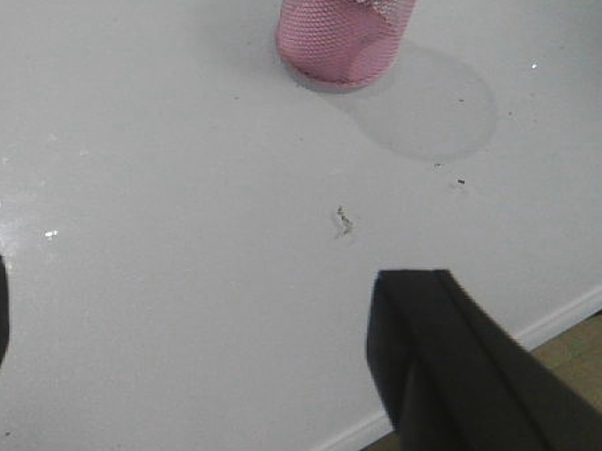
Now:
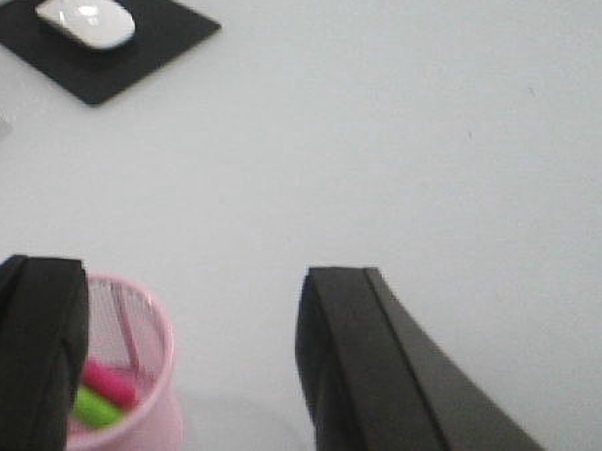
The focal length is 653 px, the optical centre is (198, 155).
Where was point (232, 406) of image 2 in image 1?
[446, 49]
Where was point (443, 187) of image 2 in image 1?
out of view
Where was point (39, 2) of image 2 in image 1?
out of view
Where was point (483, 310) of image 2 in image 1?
out of view
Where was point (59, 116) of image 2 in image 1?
out of view
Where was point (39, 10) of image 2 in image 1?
out of view
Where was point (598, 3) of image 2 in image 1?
out of view
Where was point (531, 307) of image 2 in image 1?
out of view
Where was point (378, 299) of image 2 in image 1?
on the gripper
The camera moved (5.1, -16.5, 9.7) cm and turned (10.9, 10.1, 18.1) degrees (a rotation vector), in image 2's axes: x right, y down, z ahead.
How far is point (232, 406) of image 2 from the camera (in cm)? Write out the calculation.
In image 1: (446, 49)
Lens distortion: small
Corrected for the turn = (446, 49) rotated by (-10.9, -10.1, -18.1) degrees = (296, 125)
Shift in y = 125 - 406 = -281 px
Pixels from centre = 125 - 155 = -30 px
Depth = (focal length * move down - pixels from centre * move ahead) / shift = (653 * (-16.5) - (-30) * 9.7) / (-281) = (-10774.5 - (-291)) / (-281) = -10483.5 / (-281) = 37.3 cm
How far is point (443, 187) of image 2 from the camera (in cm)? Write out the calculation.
In image 1: out of view, so can't triangulate
Depth by eye ~ 48.2 cm
